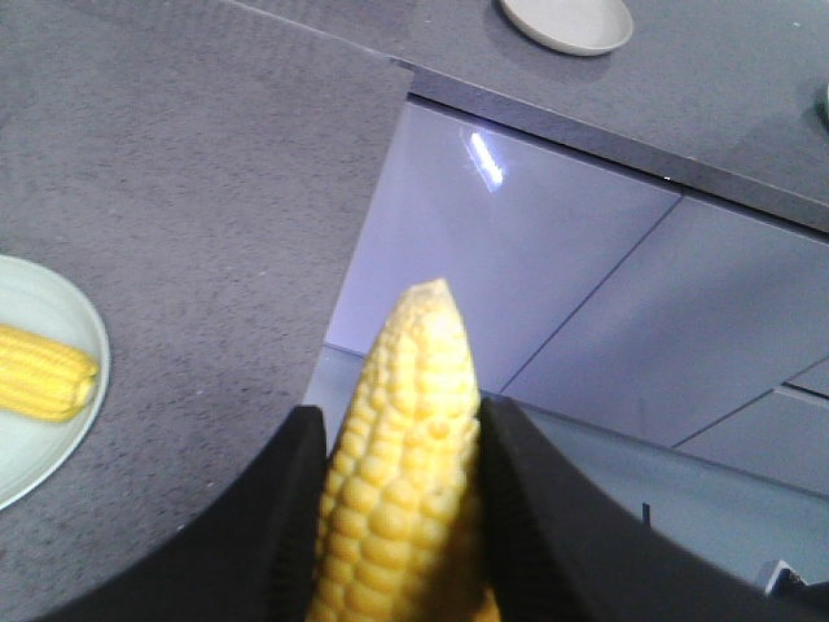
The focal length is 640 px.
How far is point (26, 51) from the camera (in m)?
0.617
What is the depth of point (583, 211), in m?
0.902
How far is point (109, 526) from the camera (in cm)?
40.7
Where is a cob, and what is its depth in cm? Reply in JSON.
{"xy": [47, 376], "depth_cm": 40.3}
